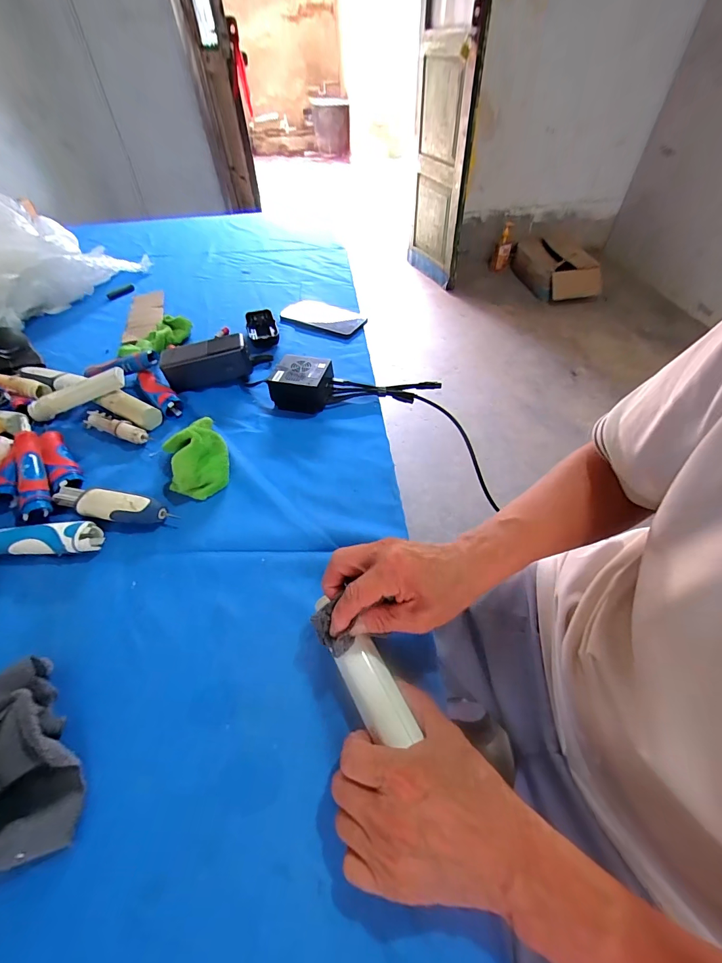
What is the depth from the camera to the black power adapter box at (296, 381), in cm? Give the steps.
Edge pixels: (266, 382), (333, 382)
Actual size parallel to the image plane ≈ 9.8 cm
Apparent size = 333 − 266 = 67 px
Focal length ≈ 370 px
Distance = focal length × actual size / apparent size = 370 × 9.8 / 67 = 54.1 cm
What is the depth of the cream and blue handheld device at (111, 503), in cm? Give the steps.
Edge pixels: (52, 497), (169, 515)
Actual size parallel to the image plane ≈ 13.3 cm
Apparent size = √((169 − 52)² + (515 − 497)²) = 118 px
Distance = focal length × actual size / apparent size = 370 × 13.3 / 118 = 41.7 cm
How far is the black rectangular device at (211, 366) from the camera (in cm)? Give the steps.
Edge pixels: (164, 375), (249, 353)
Actual size parallel to the image plane ≈ 13.9 cm
Apparent size = √((249 − 164)² + (375 − 353)²) = 88 px
Distance = focal length × actual size / apparent size = 370 × 13.9 / 88 = 58.4 cm
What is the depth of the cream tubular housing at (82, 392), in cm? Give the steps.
Edge pixels: (29, 415), (124, 373)
Actual size parallel to the image plane ≈ 14.8 cm
Apparent size = √((124 − 29)² + (415 − 373)²) = 104 px
Distance = focal length × actual size / apparent size = 370 × 14.8 / 104 = 52.7 cm
